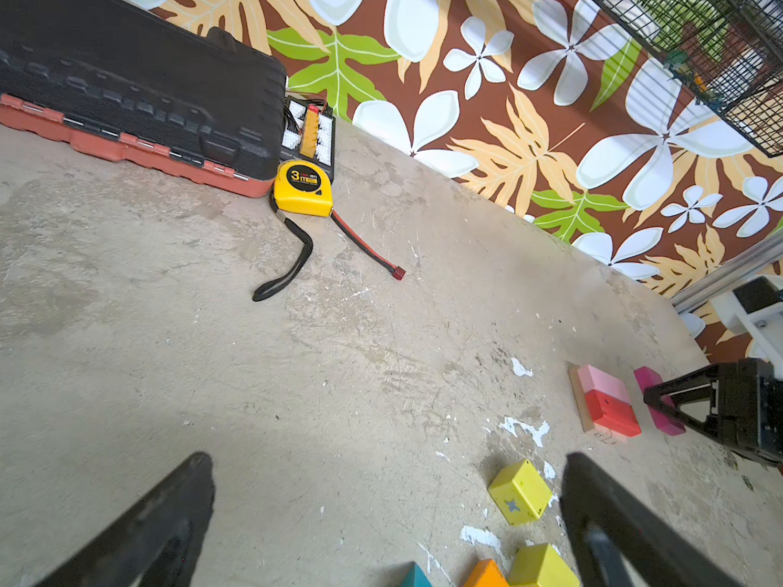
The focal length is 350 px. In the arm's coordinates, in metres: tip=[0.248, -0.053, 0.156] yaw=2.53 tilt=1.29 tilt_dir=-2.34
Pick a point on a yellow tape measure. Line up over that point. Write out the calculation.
Yellow tape measure: at (303, 196)
Going straight down, the gripper lands at: (248, 565)
Error right in the picture ≈ -0.025 m (as if seen from straight overhead; perspective puts the point's pixel right of the landing spot)
Error up in the picture ≈ 0.267 m
Picture right, in the arm's axes = (cos(yaw), sin(yaw)) = (cos(2.53), sin(2.53)) = (-0.819, 0.574)
Picture up, in the arm's axes = (-sin(yaw), cos(yaw)) = (-0.574, -0.819)
Move = error right · picture right + error up · picture up = -0.025 · (-0.819, 0.574) + 0.267 · (-0.574, -0.819) = (-0.133, -0.233) m
Goal = tip + move = (0.248, -0.053) + (-0.133, -0.233) = (0.115, -0.286) m
Length of the move = √((-0.133)² + (-0.233)²) = 0.268 m
Lined up before moving (within 0.02 m)? 0.268 ≥ 0.02, so no
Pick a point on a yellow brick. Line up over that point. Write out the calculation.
Yellow brick: at (521, 491)
Going straight down, the gripper lands at: (248, 565)
Error right in the picture ≈ 0.180 m
Error up in the picture ≈ 0.048 m
Picture right, in the arm's axes = (cos(yaw), sin(yaw)) = (cos(2.53), sin(2.53)) = (-0.819, 0.574)
Picture up, in the arm's axes = (-sin(yaw), cos(yaw)) = (-0.574, -0.819)
Move = error right · picture right + error up · picture up = 0.180 · (-0.819, 0.574) + 0.048 · (-0.574, -0.819) = (-0.175, 0.064) m
Goal = tip + move = (0.248, -0.053) + (-0.175, 0.064) = (0.073, 0.011) m
Length of the move = √((-0.175)² + 0.064²) = 0.186 m
Lined up before moving (within 0.02 m)? 0.186 ≥ 0.02, so no
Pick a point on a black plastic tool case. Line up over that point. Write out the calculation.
Black plastic tool case: at (27, 32)
Going straight down, the gripper lands at: (248, 565)
Error right in the picture ≈ -0.239 m
Error up in the picture ≈ 0.261 m
Picture right, in the arm's axes = (cos(yaw), sin(yaw)) = (cos(2.53), sin(2.53)) = (-0.819, 0.574)
Picture up, in the arm's axes = (-sin(yaw), cos(yaw)) = (-0.574, -0.819)
Move = error right · picture right + error up · picture up = -0.239 · (-0.819, 0.574) + 0.261 · (-0.574, -0.819) = (0.046, -0.351) m
Goal = tip + move = (0.248, -0.053) + (0.046, -0.351) = (0.294, -0.404) m
Length of the move = √(0.046² + (-0.351)²) = 0.354 m
Lined up before moving (within 0.02 m)? 0.354 ≥ 0.02, so no
